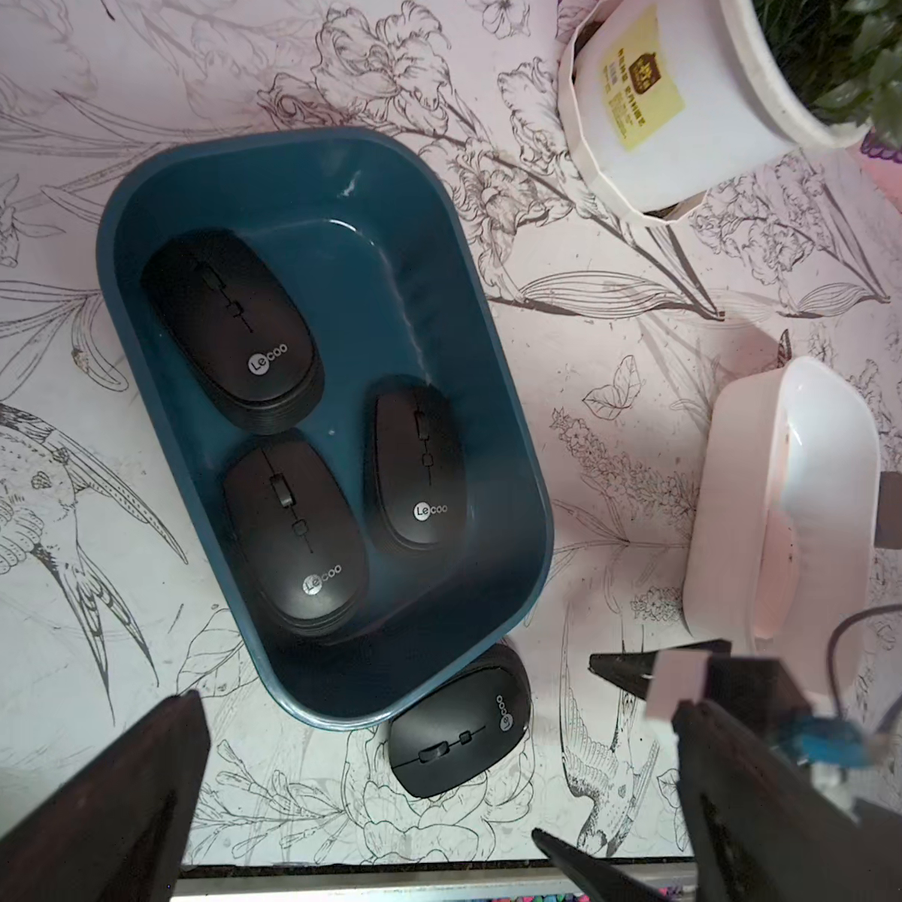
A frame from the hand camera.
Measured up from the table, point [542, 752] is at 0 centimetres.
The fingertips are 20 centimetres off the table.
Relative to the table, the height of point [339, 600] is 3 centimetres.
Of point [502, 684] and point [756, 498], point [756, 498] is higher.
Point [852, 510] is 6 centimetres above the table.
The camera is 29 centimetres above the table.
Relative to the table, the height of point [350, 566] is 3 centimetres.
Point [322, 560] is 3 centimetres above the table.
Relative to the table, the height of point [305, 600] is 3 centimetres.
